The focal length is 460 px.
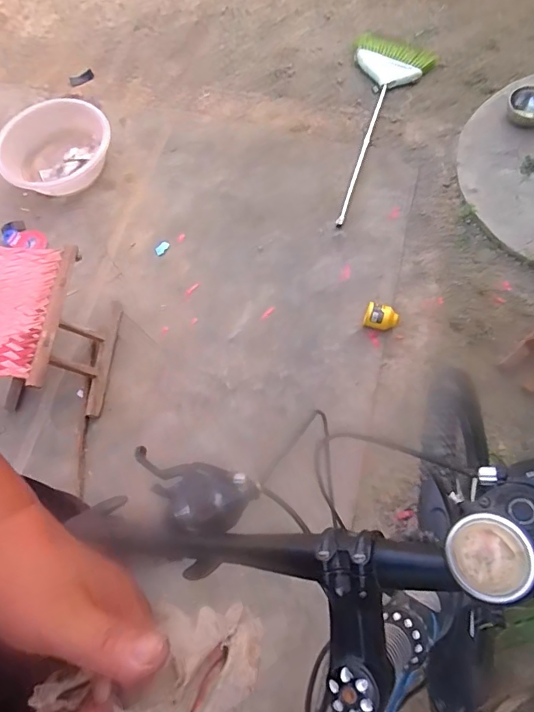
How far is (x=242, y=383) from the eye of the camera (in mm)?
1143

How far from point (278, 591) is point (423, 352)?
0.671 metres

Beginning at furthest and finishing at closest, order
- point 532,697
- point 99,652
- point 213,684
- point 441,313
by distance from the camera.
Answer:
point 441,313, point 532,697, point 213,684, point 99,652

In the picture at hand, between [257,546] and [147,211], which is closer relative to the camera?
[257,546]

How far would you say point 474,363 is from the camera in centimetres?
114.0

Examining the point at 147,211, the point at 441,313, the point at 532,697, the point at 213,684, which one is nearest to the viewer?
the point at 213,684

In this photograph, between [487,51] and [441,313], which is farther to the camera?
[487,51]

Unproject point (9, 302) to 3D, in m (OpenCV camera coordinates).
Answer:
(-0.536, -0.110, 0.951)

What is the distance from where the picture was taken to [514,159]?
4.253 feet

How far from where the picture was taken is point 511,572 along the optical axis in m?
0.242

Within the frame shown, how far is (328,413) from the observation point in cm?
115.5

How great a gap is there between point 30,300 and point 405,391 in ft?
2.892

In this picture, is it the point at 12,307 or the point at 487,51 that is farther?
the point at 487,51

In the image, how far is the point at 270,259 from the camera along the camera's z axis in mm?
1283

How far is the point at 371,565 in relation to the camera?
30.0 cm

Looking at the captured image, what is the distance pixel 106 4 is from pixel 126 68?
29.1 cm

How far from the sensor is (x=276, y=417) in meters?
1.126

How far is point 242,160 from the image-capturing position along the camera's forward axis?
55.07 inches

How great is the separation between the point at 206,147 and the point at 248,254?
0.410 metres

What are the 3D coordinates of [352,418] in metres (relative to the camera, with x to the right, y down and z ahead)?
(0.215, 0.157, 1.147)

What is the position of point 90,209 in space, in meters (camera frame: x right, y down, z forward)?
(-0.529, -0.439, 1.367)

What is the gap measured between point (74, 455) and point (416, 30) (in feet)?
5.412

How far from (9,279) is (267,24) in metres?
1.268
